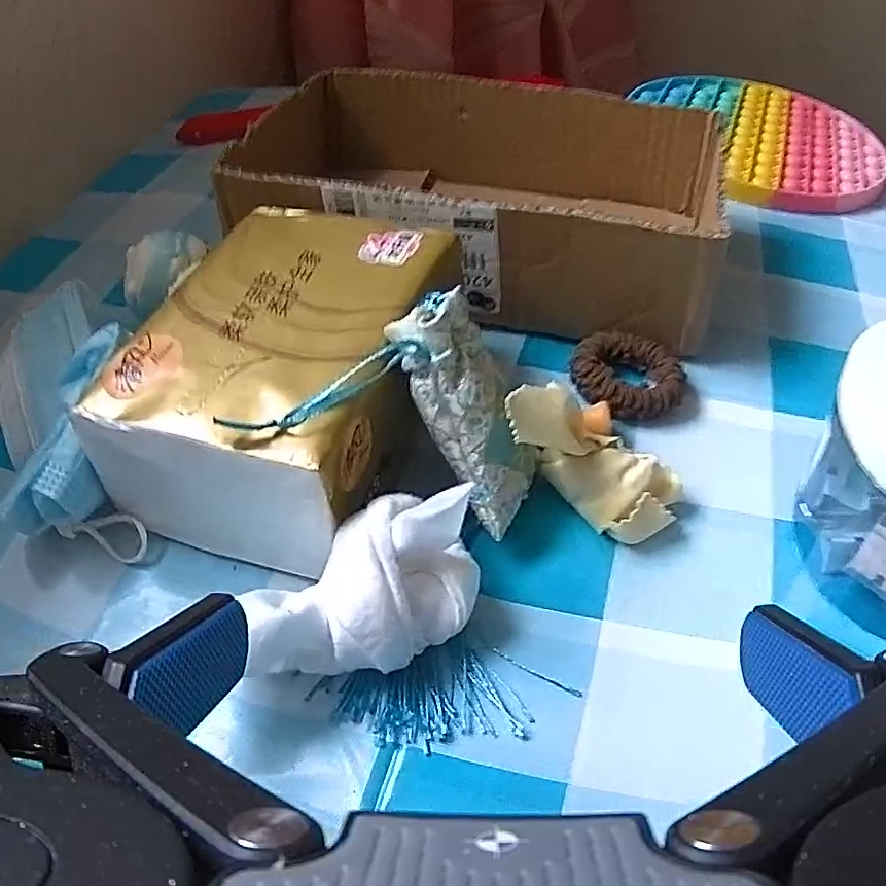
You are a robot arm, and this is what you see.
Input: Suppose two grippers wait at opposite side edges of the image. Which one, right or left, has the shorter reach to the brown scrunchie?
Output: right
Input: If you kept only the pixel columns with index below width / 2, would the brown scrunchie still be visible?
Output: no
